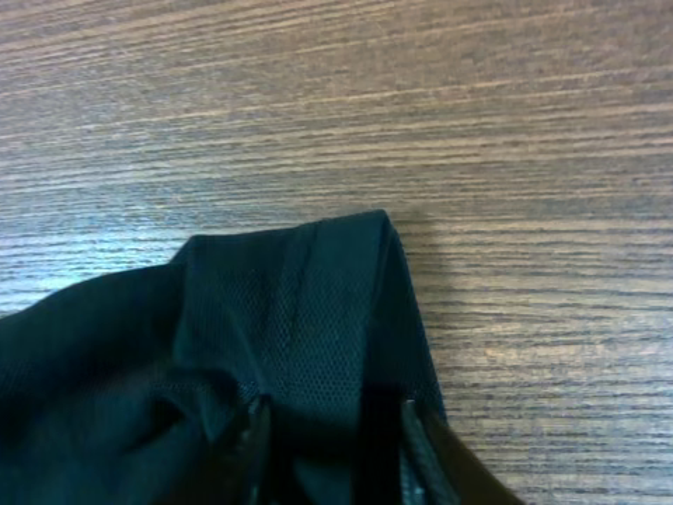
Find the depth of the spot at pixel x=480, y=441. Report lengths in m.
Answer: 0.101
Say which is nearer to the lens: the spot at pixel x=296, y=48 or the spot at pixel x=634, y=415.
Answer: spot at pixel x=634, y=415
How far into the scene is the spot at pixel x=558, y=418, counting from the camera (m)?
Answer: 0.098
